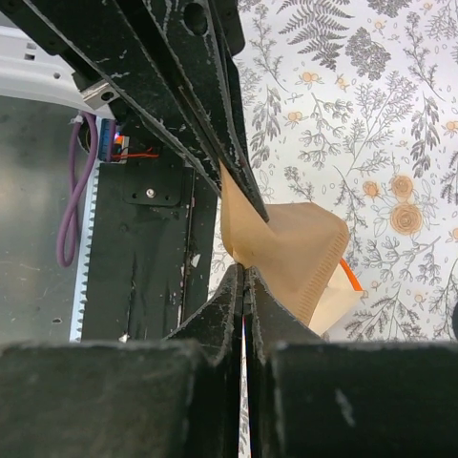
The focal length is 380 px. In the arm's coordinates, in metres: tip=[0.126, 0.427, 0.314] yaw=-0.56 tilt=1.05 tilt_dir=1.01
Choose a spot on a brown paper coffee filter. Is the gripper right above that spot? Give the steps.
Brown paper coffee filter: at (282, 255)
Spot straight below the gripper: (241, 287)
Gap right in the image ≈ 0.019 m
Gap up in the image ≈ 0.011 m
Image right, in the arm's axes = (cos(yaw), sin(yaw)) = (cos(-0.56), sin(-0.56)) = (0.847, -0.531)
Image up, in the arm's axes = (-sin(yaw), cos(yaw)) = (0.531, 0.847)
Move = gap right * image right + gap up * image up = 0.019 * (0.847, -0.531) + 0.011 * (0.531, 0.847) = (0.022, -0.001) m
Goal = tip + move = (0.126, 0.427) + (0.022, -0.001) = (0.148, 0.426) m
Distance to move = sqrt(0.022^2 + (-0.001)^2) = 0.022 m
Lined up (within 0.02 m)? 0.022 >= 0.02, so no
